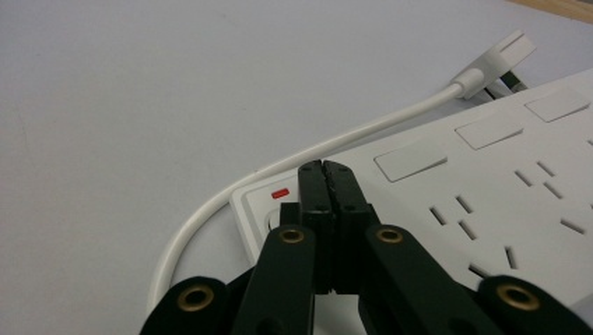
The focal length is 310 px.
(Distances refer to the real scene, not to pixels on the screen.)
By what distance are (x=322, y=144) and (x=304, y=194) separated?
0.221 feet

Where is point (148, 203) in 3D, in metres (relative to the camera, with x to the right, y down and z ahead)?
(-0.070, 0.017, 0.145)

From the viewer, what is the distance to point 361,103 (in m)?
0.185

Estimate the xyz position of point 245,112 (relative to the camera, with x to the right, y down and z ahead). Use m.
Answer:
(-0.030, -0.033, 0.181)

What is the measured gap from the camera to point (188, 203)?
145 millimetres

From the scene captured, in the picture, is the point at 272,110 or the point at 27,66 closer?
the point at 272,110

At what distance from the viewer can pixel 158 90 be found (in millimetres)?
192

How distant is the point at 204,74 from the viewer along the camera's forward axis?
0.202 metres

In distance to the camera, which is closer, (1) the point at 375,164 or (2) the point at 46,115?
(1) the point at 375,164

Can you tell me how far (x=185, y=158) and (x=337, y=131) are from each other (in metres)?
0.084

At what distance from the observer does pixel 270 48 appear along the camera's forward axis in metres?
0.220

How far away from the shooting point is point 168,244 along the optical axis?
0.416 ft

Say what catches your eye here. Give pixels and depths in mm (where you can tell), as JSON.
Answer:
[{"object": "cord", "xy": [336, 143]}, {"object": "plug", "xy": [498, 59], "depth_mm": 160}]

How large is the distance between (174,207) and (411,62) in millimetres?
180

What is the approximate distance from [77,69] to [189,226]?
157 mm

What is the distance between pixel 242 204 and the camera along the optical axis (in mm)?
117

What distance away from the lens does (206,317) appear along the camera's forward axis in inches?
2.04

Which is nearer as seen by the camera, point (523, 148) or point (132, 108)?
point (523, 148)
